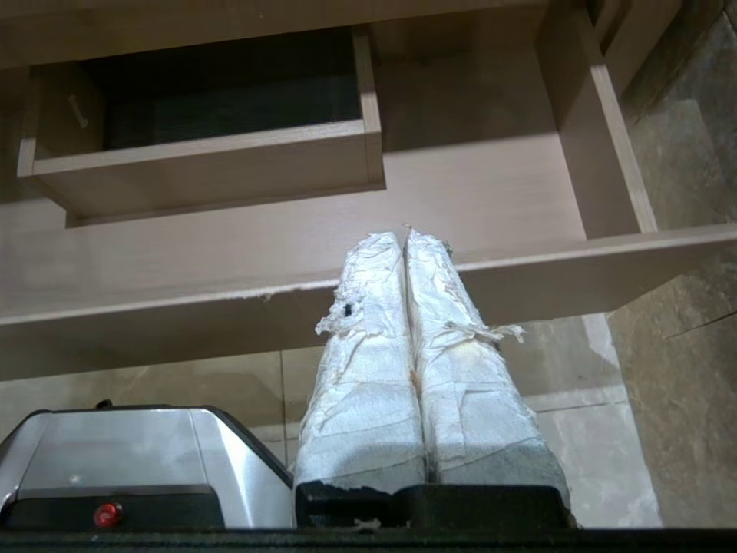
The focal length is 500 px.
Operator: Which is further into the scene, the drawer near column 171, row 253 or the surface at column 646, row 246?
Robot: The drawer near column 171, row 253
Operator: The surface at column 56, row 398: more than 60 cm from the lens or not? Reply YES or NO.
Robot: YES
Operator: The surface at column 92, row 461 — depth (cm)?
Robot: 56.8 cm
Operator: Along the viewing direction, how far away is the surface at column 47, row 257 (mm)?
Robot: 641 mm
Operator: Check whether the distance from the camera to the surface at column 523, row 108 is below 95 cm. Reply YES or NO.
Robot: YES
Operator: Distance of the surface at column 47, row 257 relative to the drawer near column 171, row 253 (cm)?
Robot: 17.0 cm
